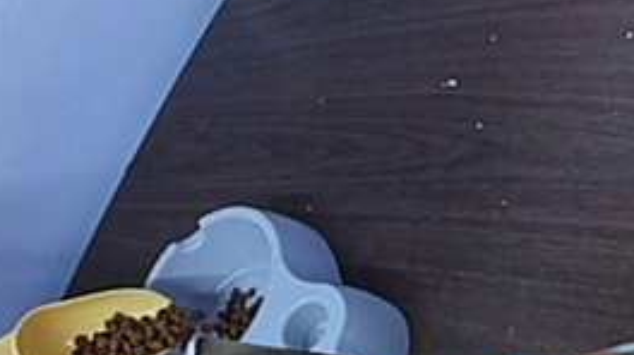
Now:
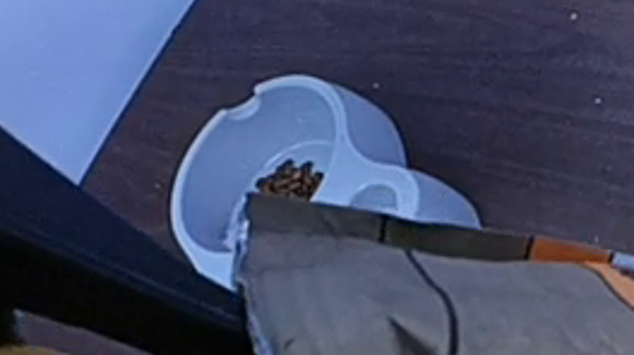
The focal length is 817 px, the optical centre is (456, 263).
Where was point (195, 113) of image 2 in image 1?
[150, 247]
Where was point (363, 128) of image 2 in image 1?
[297, 251]
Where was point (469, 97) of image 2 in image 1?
[391, 211]
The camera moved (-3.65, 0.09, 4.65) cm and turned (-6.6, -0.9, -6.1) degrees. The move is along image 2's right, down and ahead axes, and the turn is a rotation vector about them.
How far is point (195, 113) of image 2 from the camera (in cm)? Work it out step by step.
Same point in image 1: (150, 247)
Lens distortion: too large to triangulate
Depth by eye ≈ 63.6 cm
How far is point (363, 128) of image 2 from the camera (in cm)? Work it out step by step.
Same point in image 1: (297, 251)
Lens distortion: small
With the camera's turn undone = (297, 251) rotated by (6.6, 0.9, 6.1) degrees = (316, 140)
Disparity in x = 316 − 363 = -47 px
Pixels from centre = 316 − 456 = -140 px
Depth = (focal length × move right − pixels from centre × move ahead) / disparity = (817 × (-3.65) − (-140) × 4.65) / (-47) = (-2982.05 − (-651)) / (-47) = -2331.05 / (-47) = 49.6 cm
